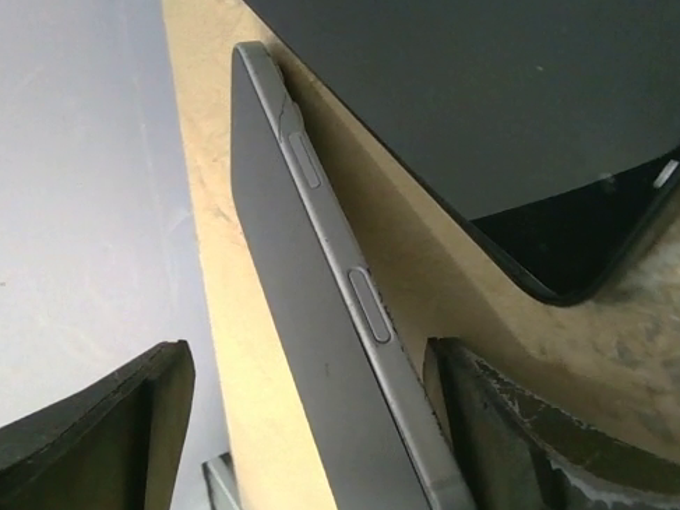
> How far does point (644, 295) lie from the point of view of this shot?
I'd estimate 3.8in.
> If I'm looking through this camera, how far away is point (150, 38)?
Estimated at 10.5in.
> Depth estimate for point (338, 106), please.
About 6.0in.
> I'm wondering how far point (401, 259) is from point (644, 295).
Straight line: 2.6in.
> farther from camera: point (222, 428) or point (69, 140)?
Point (222, 428), it's more distant.
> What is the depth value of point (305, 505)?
That's 12.3in.
